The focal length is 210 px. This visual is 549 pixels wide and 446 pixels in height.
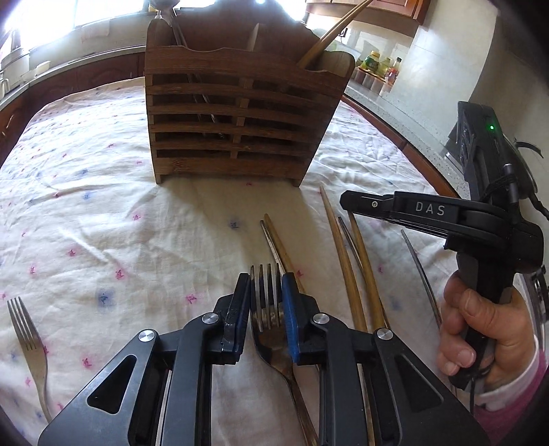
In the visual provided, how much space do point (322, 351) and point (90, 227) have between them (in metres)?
0.171

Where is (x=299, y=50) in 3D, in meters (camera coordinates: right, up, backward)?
(0.033, 0.161, -0.145)

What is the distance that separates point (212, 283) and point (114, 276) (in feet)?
0.220

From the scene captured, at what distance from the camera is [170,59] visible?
9.3 centimetres

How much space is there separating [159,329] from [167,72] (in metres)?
0.159

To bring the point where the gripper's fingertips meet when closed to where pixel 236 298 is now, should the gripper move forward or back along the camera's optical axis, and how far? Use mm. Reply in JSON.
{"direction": "back", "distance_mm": 36}

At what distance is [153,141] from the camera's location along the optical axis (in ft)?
0.456

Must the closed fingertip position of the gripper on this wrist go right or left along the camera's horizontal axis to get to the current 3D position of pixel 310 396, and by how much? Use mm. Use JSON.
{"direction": "right", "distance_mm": 28}

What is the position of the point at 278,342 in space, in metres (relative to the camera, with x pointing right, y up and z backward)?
(0.008, -0.069, -0.111)

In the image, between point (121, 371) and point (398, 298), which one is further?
point (398, 298)

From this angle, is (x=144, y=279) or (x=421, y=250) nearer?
(x=144, y=279)

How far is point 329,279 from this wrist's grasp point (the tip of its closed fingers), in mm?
54

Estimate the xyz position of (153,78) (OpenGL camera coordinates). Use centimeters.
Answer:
(-7.3, 9.6, -10.0)

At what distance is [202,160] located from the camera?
165mm

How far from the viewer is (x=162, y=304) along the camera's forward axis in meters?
0.110

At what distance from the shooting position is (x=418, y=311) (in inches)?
5.79

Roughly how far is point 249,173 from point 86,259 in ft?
0.505

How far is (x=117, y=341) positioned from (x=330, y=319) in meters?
0.116

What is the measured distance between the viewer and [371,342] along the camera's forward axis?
0.206 ft

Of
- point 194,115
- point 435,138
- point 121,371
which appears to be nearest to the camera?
point 121,371

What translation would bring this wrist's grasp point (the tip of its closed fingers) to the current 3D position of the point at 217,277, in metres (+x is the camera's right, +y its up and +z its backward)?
(-0.030, 0.002, 0.000)

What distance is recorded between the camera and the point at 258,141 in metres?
0.164

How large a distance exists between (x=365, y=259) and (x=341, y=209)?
5.8cm

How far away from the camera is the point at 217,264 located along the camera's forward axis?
13.7 centimetres

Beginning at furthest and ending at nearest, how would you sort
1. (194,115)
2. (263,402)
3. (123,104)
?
(123,104), (194,115), (263,402)

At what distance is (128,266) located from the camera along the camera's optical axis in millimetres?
117

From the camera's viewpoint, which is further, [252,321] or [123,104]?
[123,104]
